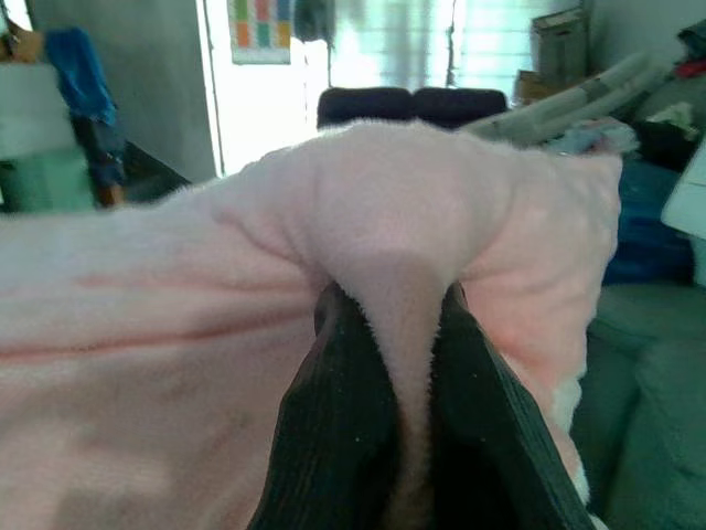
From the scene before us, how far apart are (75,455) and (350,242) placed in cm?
7.8

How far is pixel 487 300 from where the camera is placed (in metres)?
0.110

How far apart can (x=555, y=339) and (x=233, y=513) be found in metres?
0.087

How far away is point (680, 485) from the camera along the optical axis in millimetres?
559

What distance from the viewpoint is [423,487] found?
0.062 m

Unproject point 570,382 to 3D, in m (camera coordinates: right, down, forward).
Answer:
(0.059, 0.033, 0.123)

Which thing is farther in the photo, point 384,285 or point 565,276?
point 565,276

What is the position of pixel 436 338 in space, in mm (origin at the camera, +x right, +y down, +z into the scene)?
(12, 12, 66)

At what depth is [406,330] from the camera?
66 millimetres

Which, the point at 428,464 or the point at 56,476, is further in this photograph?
the point at 56,476

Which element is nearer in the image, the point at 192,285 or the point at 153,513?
the point at 153,513

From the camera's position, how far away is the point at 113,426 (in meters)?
0.100

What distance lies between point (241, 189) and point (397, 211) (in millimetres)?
54

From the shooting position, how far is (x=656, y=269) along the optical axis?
924 mm

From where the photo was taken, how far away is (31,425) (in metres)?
0.100

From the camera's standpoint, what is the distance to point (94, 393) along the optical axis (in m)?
0.103

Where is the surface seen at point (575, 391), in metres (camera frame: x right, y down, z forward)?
(0.062, 0.037, 0.126)

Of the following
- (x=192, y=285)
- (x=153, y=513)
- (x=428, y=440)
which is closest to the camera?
(x=428, y=440)

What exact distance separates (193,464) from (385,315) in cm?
5.9

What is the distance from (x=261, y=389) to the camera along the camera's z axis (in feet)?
0.338

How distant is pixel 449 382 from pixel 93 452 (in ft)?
0.273

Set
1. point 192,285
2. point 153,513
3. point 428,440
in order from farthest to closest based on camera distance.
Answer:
point 192,285, point 153,513, point 428,440
